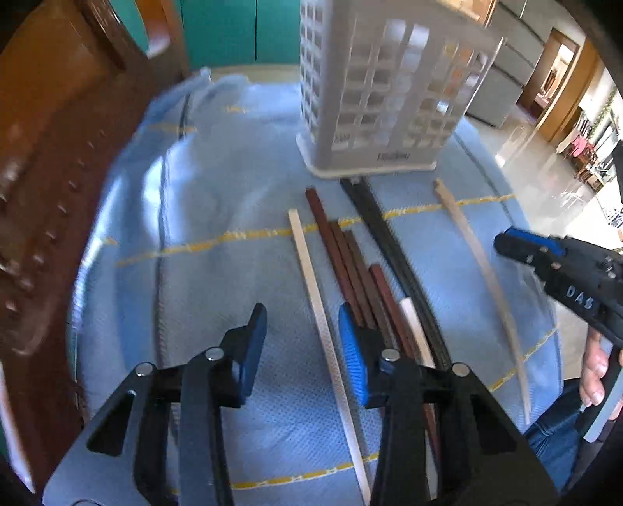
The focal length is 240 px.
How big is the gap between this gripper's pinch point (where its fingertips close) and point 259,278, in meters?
0.032

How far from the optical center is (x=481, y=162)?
0.717 ft

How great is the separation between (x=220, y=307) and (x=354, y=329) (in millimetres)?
77

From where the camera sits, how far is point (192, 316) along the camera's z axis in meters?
0.124

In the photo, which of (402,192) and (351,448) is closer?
(351,448)

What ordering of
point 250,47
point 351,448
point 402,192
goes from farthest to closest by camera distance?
point 250,47
point 402,192
point 351,448

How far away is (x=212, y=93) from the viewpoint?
22.5cm

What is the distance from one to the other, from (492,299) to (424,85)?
169 millimetres

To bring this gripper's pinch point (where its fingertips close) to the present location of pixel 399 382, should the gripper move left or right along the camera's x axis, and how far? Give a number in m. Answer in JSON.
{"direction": "right", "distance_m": 0.031}

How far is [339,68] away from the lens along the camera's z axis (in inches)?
4.16

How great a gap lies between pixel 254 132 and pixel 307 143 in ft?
0.181

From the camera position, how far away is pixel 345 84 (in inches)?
4.57

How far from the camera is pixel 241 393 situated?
2.55 inches

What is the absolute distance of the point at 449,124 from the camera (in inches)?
6.02

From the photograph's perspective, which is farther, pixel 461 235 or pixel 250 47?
pixel 250 47

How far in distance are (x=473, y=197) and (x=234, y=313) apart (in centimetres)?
23.5

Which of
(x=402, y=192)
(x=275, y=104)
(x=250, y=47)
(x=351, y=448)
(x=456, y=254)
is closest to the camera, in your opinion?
(x=351, y=448)

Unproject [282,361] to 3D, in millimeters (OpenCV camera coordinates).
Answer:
(-11, 61, 120)

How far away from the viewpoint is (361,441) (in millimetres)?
101

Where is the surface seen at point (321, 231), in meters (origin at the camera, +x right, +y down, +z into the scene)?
(0.013, -0.013, 0.159)

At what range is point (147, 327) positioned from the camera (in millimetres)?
114

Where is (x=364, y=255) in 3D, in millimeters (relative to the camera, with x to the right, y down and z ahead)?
(41, 4, 154)

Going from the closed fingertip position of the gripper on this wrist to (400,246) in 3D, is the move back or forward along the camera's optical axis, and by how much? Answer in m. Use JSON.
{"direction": "forward", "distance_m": 0.027}

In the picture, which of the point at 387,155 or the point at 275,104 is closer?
the point at 387,155

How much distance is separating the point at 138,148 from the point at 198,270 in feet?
0.491

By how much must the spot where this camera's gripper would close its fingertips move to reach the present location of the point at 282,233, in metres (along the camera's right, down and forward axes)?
(-0.013, -0.046, 0.025)

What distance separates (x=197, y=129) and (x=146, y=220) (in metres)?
0.109
